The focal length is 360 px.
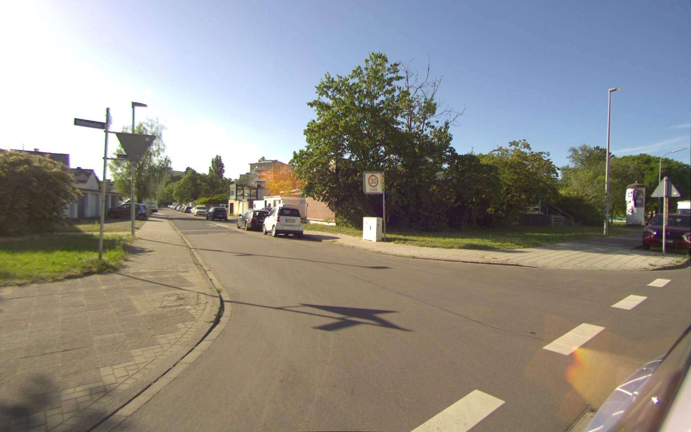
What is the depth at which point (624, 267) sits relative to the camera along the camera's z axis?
1033cm

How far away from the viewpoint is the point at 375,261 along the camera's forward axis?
10.2 meters

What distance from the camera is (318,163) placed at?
20.6 meters

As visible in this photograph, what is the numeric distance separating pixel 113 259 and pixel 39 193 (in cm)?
653

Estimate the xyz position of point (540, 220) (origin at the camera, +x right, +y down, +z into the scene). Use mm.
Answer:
(17634, 748, 31594)

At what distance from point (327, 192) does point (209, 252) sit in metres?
9.71

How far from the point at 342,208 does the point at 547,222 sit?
19695 millimetres

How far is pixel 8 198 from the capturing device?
11487 millimetres

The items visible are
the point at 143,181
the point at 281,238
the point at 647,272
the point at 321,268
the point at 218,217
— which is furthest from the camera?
the point at 143,181

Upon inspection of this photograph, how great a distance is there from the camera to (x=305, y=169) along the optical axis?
21.0m

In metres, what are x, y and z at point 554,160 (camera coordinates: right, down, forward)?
(14.04, -3.28, 23.53)

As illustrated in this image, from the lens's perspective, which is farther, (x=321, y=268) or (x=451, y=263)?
(x=451, y=263)

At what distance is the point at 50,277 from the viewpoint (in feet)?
21.4

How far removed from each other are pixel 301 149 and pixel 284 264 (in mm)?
15745

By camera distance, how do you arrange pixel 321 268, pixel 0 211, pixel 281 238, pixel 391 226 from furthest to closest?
pixel 391 226 → pixel 281 238 → pixel 0 211 → pixel 321 268

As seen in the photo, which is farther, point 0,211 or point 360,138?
point 360,138

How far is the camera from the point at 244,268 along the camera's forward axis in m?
8.78

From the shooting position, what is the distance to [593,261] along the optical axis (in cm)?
1102

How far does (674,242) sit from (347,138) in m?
17.0

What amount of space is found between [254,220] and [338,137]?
7.64 metres

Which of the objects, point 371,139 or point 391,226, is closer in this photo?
point 371,139

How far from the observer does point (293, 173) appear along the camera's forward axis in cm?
2309

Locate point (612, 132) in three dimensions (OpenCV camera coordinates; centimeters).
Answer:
(1635, -462, 2152)
